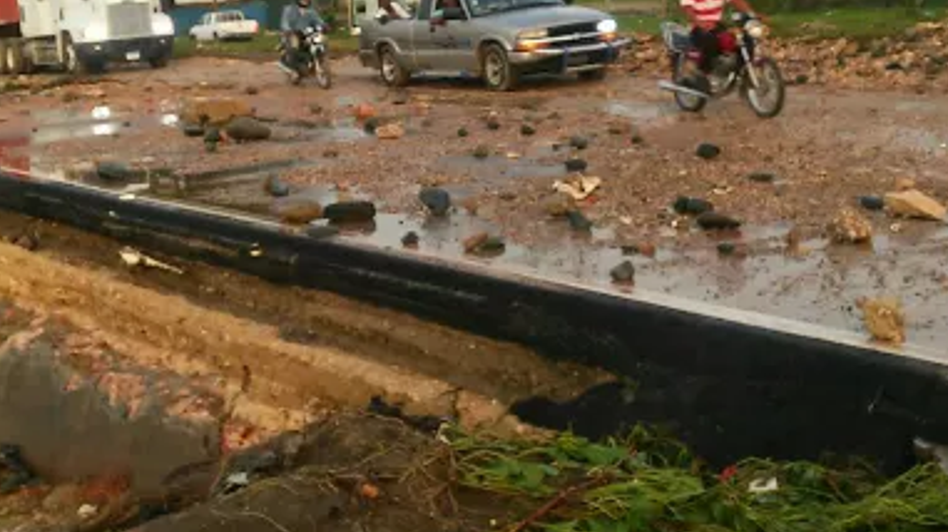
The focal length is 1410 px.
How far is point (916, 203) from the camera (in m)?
8.047
